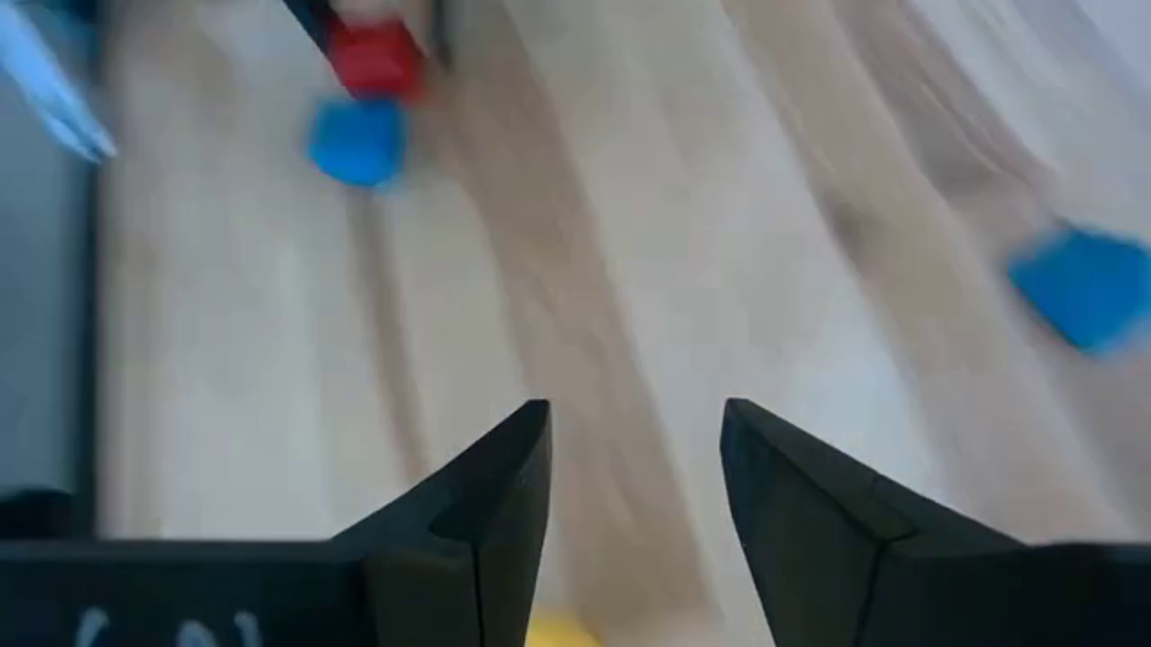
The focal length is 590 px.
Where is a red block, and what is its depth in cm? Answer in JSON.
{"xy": [373, 51], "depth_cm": 26.3}
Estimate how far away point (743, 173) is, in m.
0.24
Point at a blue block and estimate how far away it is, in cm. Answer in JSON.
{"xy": [356, 144], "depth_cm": 25.6}
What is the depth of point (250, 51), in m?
0.32
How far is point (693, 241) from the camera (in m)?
0.23
